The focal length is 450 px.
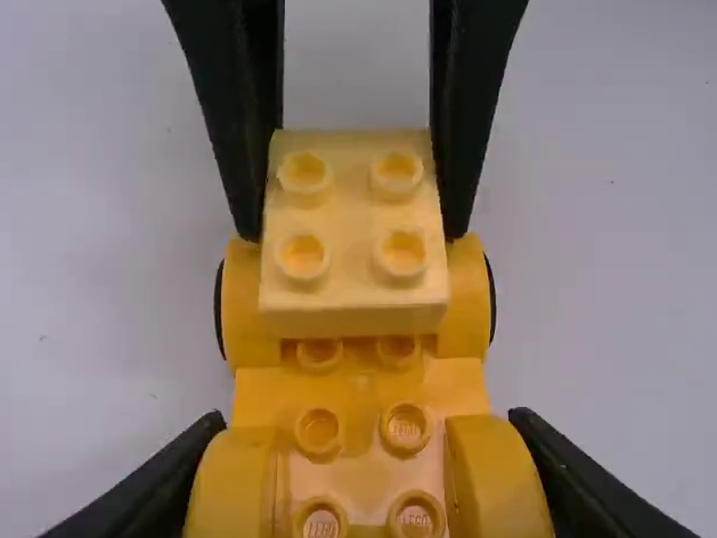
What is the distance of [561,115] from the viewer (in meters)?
0.178

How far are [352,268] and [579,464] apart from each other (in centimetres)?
4.8

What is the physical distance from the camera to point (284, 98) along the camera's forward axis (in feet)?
0.596

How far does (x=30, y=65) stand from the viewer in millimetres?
193

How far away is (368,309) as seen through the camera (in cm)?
7.5

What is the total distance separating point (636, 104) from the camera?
0.602 ft

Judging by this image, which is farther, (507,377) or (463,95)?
(507,377)

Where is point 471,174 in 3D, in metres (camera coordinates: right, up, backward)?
(0.020, 0.017, -0.080)

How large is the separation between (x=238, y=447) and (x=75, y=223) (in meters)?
0.106

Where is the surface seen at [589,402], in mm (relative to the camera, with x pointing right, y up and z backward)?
(58, -33, -109)

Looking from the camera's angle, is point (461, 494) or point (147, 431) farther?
point (147, 431)

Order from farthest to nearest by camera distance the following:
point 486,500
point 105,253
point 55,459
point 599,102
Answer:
point 599,102 > point 105,253 > point 55,459 > point 486,500

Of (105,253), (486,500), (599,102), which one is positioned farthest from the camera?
(599,102)

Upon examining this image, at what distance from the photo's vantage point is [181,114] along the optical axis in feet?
0.573

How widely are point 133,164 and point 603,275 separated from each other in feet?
0.525

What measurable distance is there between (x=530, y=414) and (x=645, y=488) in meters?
0.040

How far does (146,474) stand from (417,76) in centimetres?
17.9

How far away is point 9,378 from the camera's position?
11.2 cm

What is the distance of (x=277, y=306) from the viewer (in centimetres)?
7.5

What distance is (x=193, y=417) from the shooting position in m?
0.106

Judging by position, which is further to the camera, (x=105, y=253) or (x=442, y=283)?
(x=105, y=253)

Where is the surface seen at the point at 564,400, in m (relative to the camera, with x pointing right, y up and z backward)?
(0.052, -0.033, -0.109)

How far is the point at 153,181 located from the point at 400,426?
0.395 ft
